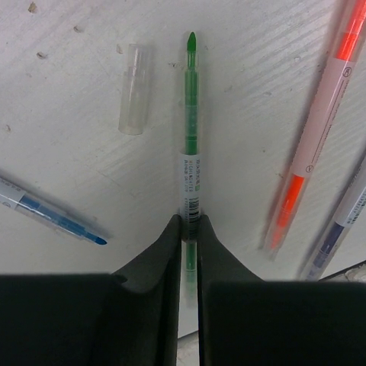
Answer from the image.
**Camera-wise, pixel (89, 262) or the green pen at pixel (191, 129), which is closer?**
green pen at pixel (191, 129)

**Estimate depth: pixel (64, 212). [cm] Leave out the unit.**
15.2

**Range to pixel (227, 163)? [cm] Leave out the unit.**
13.3

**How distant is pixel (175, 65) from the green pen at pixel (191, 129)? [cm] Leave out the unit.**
2.5

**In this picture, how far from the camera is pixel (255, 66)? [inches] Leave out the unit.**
4.4

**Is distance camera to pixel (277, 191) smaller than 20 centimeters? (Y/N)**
Y

